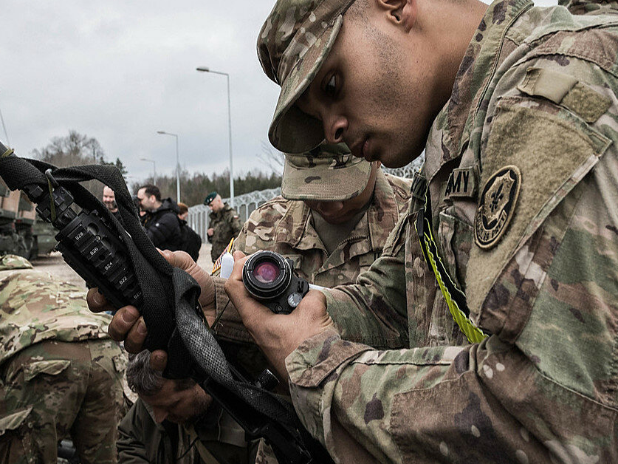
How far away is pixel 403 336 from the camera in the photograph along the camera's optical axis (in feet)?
6.08

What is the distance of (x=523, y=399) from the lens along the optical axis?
95cm

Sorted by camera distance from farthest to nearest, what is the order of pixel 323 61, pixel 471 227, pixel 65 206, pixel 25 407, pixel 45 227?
pixel 45 227, pixel 25 407, pixel 65 206, pixel 323 61, pixel 471 227

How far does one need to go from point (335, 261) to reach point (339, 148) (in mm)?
516

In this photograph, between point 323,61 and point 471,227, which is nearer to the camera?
point 471,227

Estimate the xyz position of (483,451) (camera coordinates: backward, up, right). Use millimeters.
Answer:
(-1005, -293, 231)

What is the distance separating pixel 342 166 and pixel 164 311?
4.94 ft

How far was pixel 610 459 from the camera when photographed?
98cm

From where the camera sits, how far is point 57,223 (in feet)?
5.81

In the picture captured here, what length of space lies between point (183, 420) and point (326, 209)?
3.79ft

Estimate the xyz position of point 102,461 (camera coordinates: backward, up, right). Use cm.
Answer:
(-375, -123, -110)

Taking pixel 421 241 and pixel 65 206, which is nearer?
pixel 421 241

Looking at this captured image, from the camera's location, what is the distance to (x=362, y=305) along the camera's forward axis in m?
1.77

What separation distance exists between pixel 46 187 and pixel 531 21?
1230 mm

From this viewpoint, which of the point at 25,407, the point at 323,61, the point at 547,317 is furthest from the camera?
the point at 25,407

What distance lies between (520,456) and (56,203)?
1.27m

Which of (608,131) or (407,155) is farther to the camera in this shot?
(407,155)

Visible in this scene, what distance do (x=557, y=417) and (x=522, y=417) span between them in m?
0.04

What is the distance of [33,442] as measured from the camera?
133 inches

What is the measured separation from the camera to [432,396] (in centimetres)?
106

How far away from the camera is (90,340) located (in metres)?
3.59

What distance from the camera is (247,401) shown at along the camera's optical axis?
149 centimetres

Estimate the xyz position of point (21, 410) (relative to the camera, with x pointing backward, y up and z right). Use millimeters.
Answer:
(-3392, -879, -1409)
